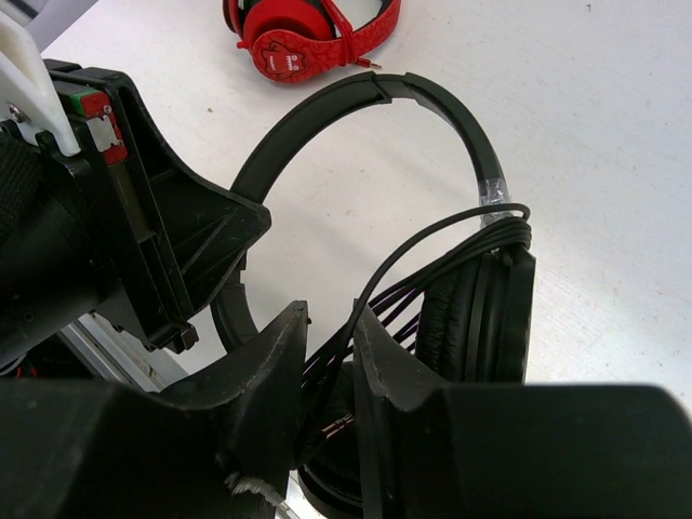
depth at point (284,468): 115 millimeters.
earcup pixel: (491,314)
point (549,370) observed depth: 333 millimeters.
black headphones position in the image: (324,108)
